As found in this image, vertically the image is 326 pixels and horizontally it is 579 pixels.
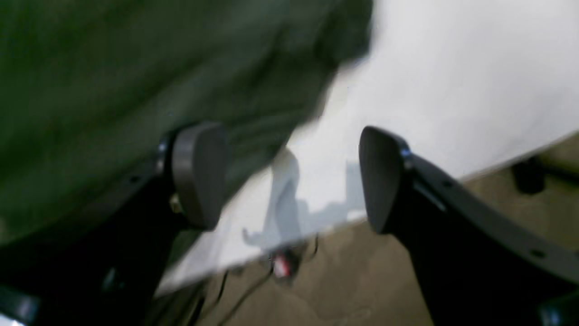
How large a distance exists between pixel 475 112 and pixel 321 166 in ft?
0.41

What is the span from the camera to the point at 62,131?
205mm

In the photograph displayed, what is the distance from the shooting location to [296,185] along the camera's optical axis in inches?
8.23

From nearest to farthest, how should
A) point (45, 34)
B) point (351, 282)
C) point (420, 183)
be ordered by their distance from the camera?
point (420, 183) < point (45, 34) < point (351, 282)

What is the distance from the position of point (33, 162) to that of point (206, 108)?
6.31 inches

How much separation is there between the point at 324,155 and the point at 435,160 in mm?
89

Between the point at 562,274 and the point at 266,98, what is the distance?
0.18 m

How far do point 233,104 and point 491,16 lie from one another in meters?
0.20

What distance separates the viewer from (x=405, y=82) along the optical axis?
0.623 feet

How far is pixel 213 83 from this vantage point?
7.42 inches

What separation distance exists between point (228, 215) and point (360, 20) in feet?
0.61

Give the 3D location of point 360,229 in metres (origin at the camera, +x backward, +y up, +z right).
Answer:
(-0.943, -0.251, 0.266)

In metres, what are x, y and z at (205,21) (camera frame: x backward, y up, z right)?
(-0.179, 0.103, -0.061)

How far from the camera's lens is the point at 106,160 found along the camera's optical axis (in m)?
0.21

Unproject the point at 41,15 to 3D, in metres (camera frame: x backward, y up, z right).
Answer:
(-0.175, 0.107, -0.179)

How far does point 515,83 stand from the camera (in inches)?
7.28

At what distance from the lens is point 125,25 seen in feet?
0.59

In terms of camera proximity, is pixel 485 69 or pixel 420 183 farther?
pixel 485 69

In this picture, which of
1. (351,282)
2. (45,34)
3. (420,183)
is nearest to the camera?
(420,183)

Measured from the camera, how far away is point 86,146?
0.685 ft

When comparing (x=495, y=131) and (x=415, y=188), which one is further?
(x=495, y=131)

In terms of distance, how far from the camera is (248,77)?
0.19 m

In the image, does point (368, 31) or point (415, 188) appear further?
point (368, 31)
